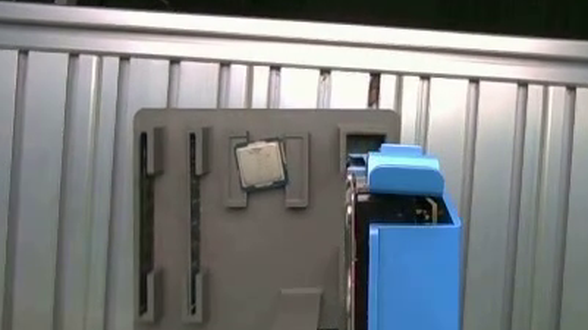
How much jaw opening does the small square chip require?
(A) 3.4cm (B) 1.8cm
A

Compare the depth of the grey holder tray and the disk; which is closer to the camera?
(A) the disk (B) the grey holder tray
A

